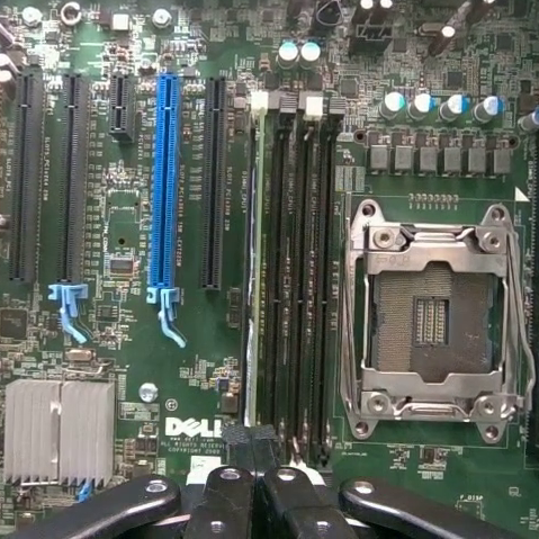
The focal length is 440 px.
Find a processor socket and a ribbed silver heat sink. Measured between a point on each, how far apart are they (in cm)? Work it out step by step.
Processor socket: pixel (432, 320), depth ≈ 18.9 cm
Ribbed silver heat sink: pixel (56, 431), depth ≈ 18.7 cm
Offset across the image ≈ 16.7 cm
Depth offset = 18.9 - 18.7 = 0.2 cm
Distance = sqrt(offset across the image^2 + depth offset^2) = sqrt(16.7^2 + 0.2^2) = 16.7 cm
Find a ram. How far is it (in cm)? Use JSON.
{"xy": [259, 270], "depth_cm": 18.8}
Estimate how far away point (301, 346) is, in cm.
18.9
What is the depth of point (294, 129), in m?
0.187
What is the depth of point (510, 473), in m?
0.191
